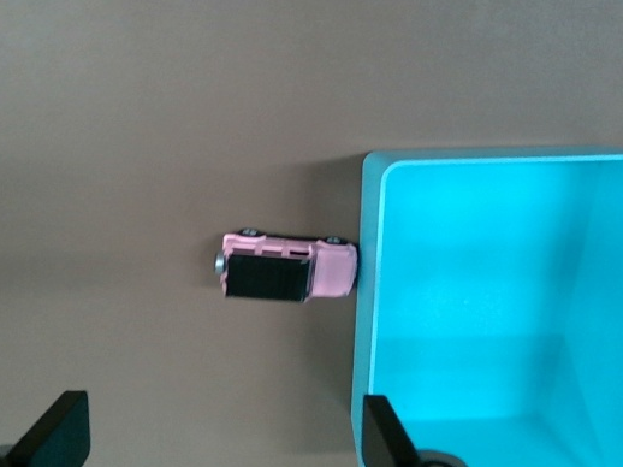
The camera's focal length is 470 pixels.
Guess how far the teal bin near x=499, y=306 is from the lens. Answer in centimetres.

The teal bin near x=499, y=306 sits about 46.9 cm away.

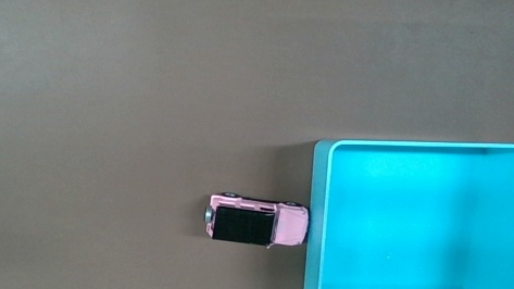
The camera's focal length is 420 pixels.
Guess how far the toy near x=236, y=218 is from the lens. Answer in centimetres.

The toy near x=236, y=218 sits about 50.5 cm away.

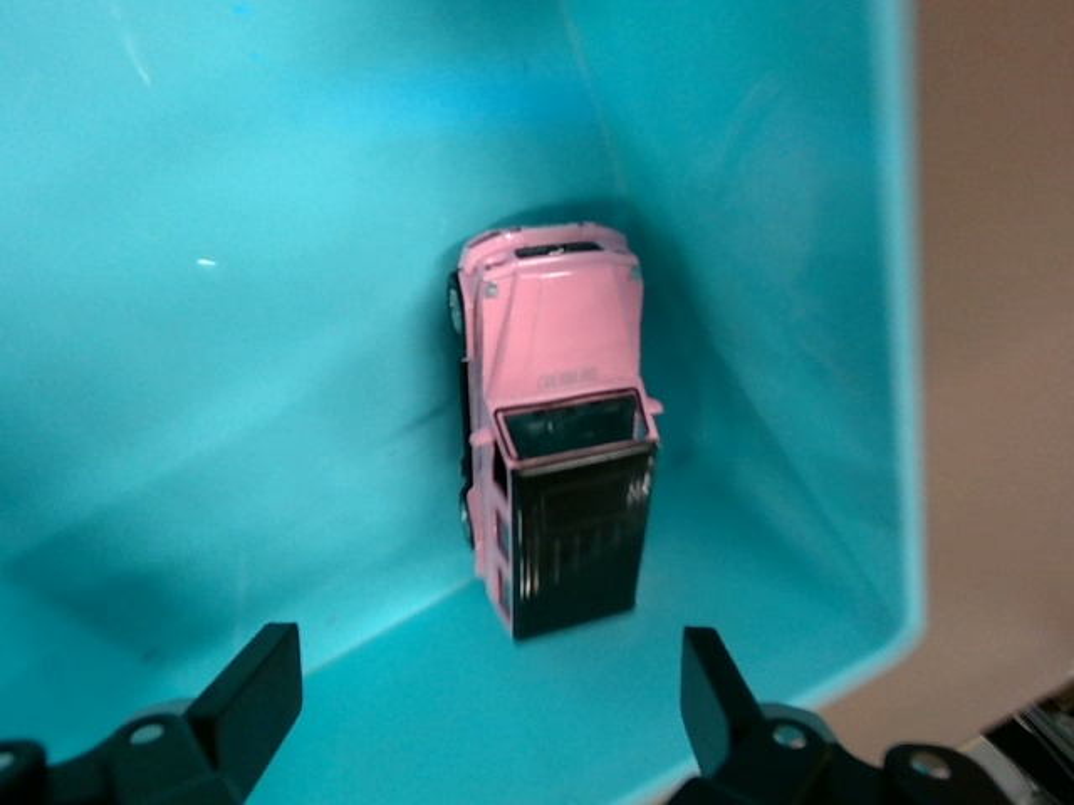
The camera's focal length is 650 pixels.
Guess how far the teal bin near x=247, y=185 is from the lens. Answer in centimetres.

The teal bin near x=247, y=185 sits about 17.5 cm away.

